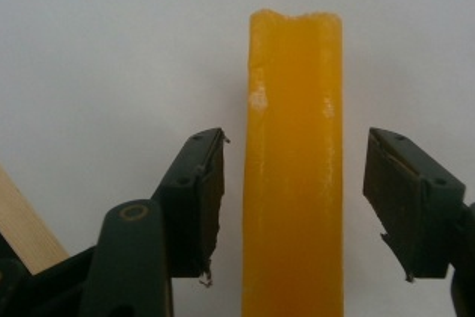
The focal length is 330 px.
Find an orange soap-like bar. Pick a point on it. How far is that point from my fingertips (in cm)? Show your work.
Where the fingertips would meet: at (293, 160), depth ≈ 11.2 cm
Orange soap-like bar: at (293, 283), depth ≈ 8.9 cm
Forward = object depth - fingertip depth = 8.9 - 11.2 = -2.3 cm
Right of the fingertips ≈ -0.2 cm
Down from the fingertips ≈ 3.2 cm
Straight-line distance = √(forward² + right² + down²) = √((-2.3)² + (-0.2)² + 3.2²) = 3.9 cm
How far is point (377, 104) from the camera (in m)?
0.159
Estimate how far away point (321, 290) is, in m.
0.089
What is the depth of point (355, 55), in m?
0.162
